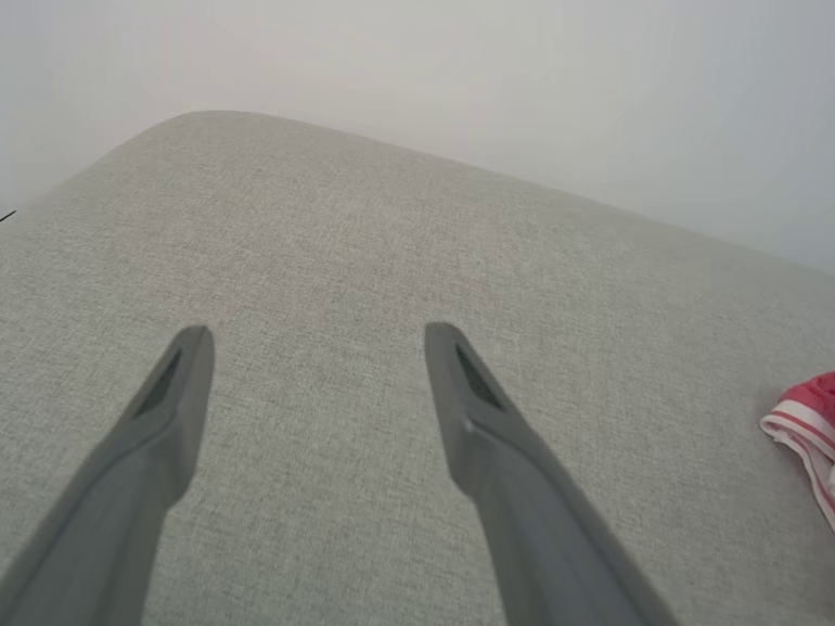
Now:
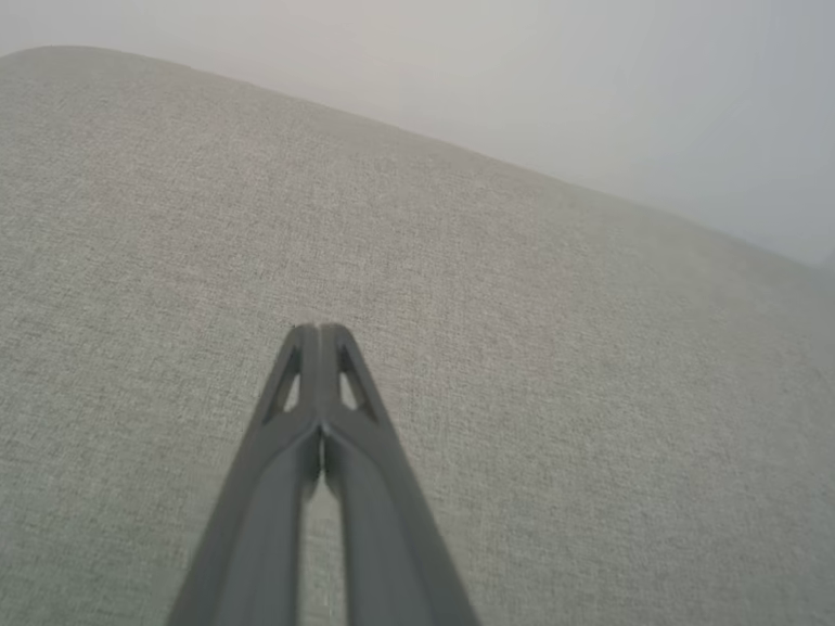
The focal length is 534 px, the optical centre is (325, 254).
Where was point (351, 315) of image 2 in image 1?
[511, 396]
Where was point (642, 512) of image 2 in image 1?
[829, 625]
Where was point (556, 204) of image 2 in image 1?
[711, 272]
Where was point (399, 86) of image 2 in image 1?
[522, 133]
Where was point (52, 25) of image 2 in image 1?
[191, 84]
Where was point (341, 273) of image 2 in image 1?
[496, 350]
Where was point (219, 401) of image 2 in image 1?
[393, 482]
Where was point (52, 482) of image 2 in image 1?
[252, 554]
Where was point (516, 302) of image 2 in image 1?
[680, 385]
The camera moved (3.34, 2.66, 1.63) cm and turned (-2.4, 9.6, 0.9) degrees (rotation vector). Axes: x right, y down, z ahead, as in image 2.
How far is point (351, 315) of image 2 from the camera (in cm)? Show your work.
Match in image 1: (511, 396)
Lens distortion: small
With the camera's turn undone = (511, 396) rotated by (2.4, -9.6, -0.9) degrees = (416, 365)
Parallax in x = 416 − 351 = 65 px
Pixels from centre = 416 − 325 = 91 px
Depth = (focal length × move right − pixels from centre × move ahead) / parallax = (534 × 3.34 − 91 × 1.63) / 65 = (1783.56 − 148.33) / 65 = 1635.23 / 65 = 25.2 cm
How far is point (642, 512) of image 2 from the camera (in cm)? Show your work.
Match in image 1: (829, 625)
Lens distortion: too large to triangulate
Depth by eye ≈ 20.9 cm
